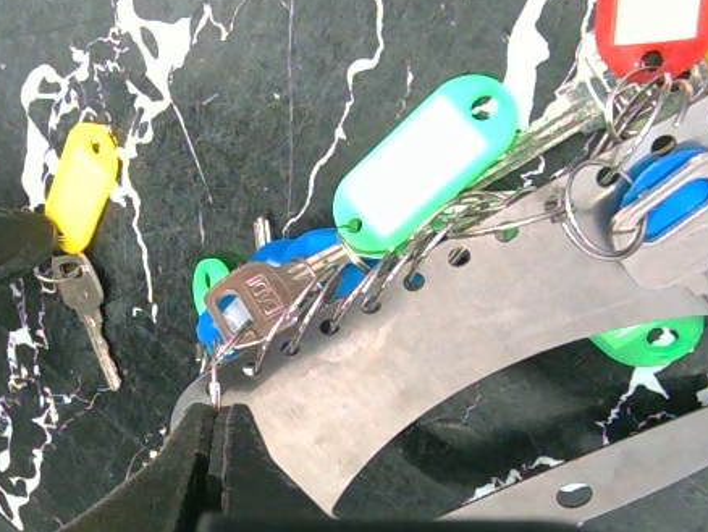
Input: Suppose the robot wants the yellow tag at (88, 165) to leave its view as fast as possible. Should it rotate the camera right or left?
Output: right
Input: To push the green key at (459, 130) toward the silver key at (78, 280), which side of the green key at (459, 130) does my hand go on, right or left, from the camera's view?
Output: right
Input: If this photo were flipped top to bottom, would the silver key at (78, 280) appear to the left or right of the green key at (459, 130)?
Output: left
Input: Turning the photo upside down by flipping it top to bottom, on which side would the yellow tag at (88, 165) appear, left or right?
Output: left
